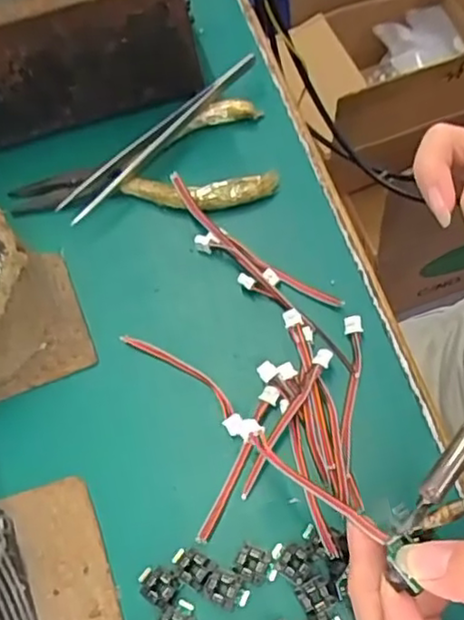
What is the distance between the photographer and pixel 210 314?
12.58 inches

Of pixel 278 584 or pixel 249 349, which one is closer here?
pixel 278 584

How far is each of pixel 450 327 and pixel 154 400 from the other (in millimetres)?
279

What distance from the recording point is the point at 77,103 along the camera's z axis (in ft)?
1.168

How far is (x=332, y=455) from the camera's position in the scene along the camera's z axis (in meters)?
0.275

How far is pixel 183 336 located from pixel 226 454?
0.063 meters

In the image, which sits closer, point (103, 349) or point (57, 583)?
point (57, 583)

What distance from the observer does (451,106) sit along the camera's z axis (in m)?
0.848

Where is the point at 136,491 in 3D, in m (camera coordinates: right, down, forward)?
(-0.043, 0.082, 0.285)

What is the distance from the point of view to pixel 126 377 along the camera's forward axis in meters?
0.308

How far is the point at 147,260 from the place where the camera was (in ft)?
1.088

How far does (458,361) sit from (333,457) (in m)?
0.231

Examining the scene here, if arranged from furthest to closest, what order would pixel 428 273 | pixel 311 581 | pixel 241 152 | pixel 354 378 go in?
pixel 428 273, pixel 241 152, pixel 354 378, pixel 311 581

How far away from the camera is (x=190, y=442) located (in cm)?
29.0

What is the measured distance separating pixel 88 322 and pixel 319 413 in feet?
0.392

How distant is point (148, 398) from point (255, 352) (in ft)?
0.178

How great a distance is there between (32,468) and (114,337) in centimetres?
7.1

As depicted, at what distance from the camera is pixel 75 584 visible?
269 millimetres

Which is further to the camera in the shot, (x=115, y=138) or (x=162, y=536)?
(x=115, y=138)

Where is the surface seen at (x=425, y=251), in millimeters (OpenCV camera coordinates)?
(284, -83, 937)

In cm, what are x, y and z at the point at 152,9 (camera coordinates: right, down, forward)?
(-3.3, -13.2, 32.3)

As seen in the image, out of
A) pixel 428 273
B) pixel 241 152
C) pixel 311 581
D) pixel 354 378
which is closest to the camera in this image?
pixel 311 581

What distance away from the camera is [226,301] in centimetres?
32.1
